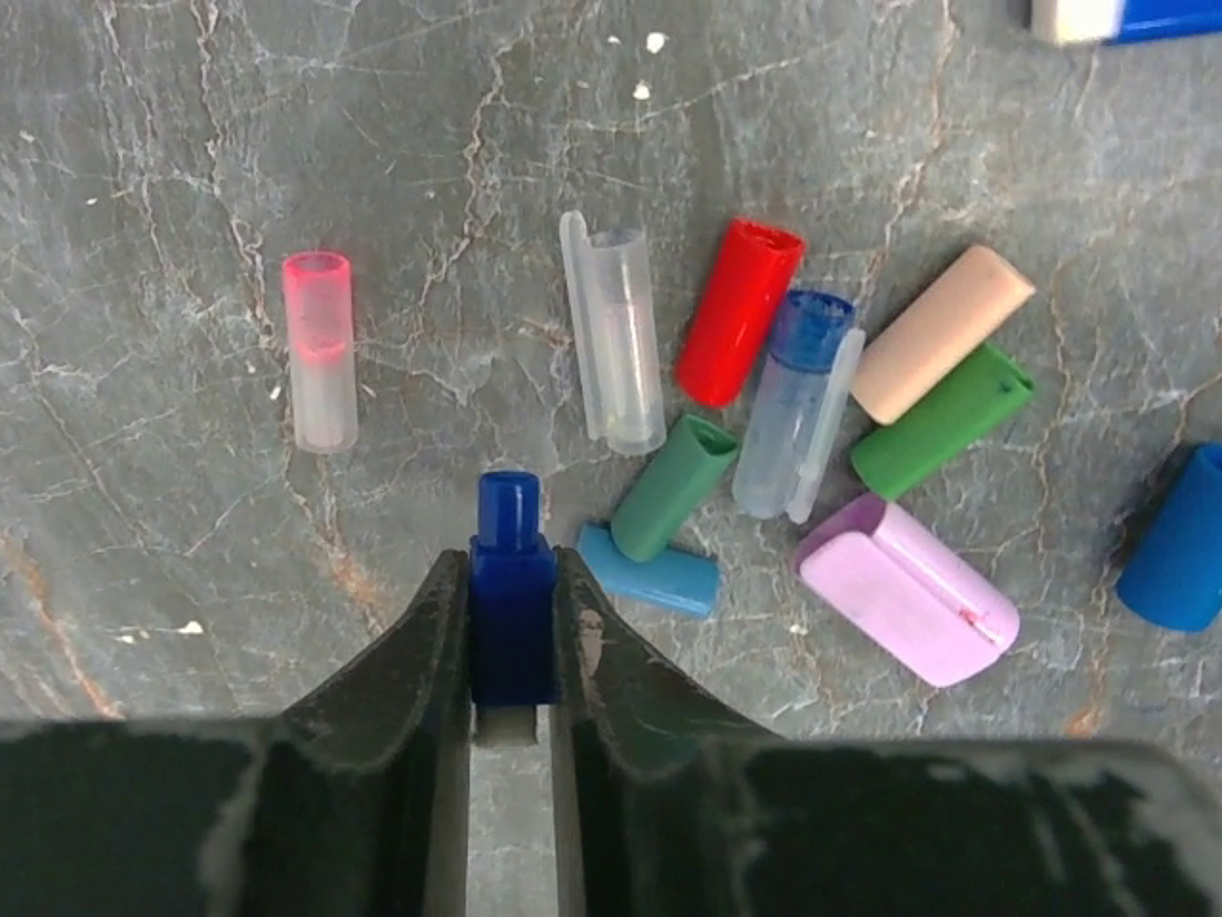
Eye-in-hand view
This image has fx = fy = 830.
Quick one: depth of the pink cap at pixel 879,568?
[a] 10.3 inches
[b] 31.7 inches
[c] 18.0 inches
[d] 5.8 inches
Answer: d
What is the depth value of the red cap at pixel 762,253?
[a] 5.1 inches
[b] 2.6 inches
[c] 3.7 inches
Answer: a
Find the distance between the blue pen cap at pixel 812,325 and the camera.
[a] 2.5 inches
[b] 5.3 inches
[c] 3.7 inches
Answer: b
